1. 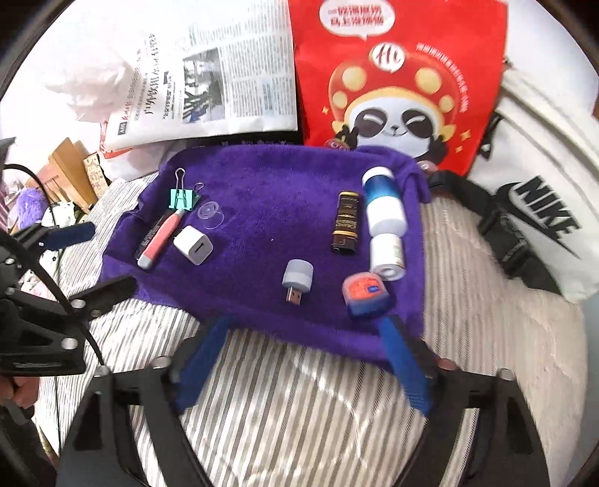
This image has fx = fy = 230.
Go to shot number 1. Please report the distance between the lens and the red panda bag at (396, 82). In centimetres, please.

~17.8 centimetres

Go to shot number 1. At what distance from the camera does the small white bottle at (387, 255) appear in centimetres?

~17.7 centimetres

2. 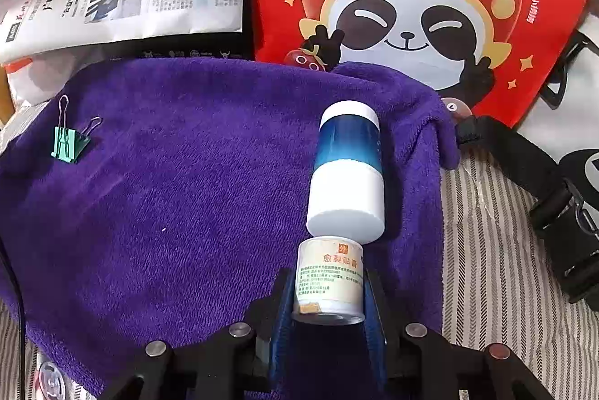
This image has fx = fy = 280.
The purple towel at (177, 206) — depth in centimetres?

~14.3 centimetres

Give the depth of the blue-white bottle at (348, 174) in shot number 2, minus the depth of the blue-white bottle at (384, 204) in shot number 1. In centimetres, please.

-7.5 centimetres

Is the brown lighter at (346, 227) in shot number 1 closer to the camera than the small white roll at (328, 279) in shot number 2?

No

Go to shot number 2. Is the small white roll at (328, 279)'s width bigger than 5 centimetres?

No

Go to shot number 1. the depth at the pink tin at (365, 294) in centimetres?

~16.8 centimetres

